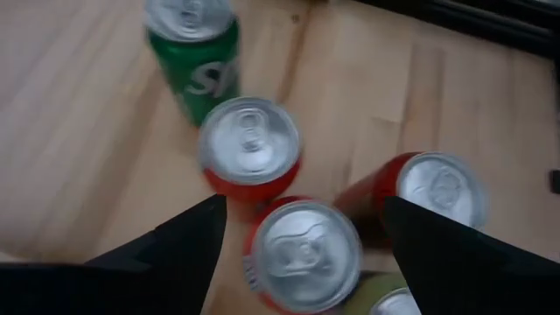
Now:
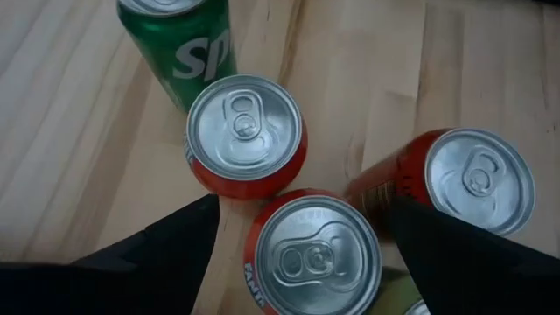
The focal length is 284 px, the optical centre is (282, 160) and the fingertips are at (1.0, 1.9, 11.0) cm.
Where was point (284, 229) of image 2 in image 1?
[279, 228]
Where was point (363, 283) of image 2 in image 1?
[344, 275]
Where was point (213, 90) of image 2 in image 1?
[225, 107]
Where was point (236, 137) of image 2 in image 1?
[243, 148]
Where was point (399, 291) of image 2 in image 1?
[374, 286]
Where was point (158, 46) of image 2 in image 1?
[178, 66]
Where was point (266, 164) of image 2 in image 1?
[267, 172]
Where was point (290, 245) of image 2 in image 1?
[284, 241]
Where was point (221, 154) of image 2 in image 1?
[229, 162]
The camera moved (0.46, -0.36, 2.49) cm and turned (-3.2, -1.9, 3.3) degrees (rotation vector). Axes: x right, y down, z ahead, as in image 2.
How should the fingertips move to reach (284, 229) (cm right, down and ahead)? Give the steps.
In image 1: (279, 228)
Lens distortion: small
With the camera's turn undone = (279, 228) rotated by (3.2, 1.9, -3.3) degrees = (292, 211)
Parallax in y = 211 - 229 = -18 px
Pixels from centre = 211 - 160 = 51 px
Depth = (focal length * move down - pixels from centre * move ahead) / parallax = (284 * (-0.36) - 51 * 2.49) / (-18) = (-102.24 - 126.99) / (-18) = -229.23 / (-18) = 12.7 cm
Right of the camera = (x - centre x) * depth / focal length = (284 - 282) * 12.7 / 284 = 0.1 cm
Down from the camera = (y - centre y) * depth / focal length = (229 - 160) * 12.7 / 284 = 3.1 cm
From the fingertips = (right, down, depth) - fingertips = (0.1, 3.1, 12.7) - (1.0, 1.9, 11.0) = (-0.9, 1.2, 1.7) cm
Between the fingers? maybe
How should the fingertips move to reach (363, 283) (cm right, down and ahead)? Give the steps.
In image 1: (344, 275)
Lens distortion: small
With the camera's turn undone = (344, 275) rotated by (3.2, 1.9, -3.3) degrees = (359, 254)
Parallax in y = 254 - 283 = -29 px
Pixels from centre = 254 - 160 = 94 px
Depth = (focal length * move down - pixels from centre * move ahead) / parallax = (284 * (-0.36) - 94 * 2.49) / (-29) = (-102.24 - 234.06) / (-29) = -336.3 / (-29) = 11.6 cm
Right of the camera = (x - centre x) * depth / focal length = (363 - 282) * 11.6 / 284 = 3.3 cm
Down from the camera = (y - centre y) * depth / focal length = (283 - 160) * 11.6 / 284 = 5.0 cm
From the fingertips = (right, down, depth) - fingertips = (3.3, 5.0, 11.6) - (1.0, 1.9, 11.0) = (2.3, 3.1, 0.6) cm
Between the fingers? no
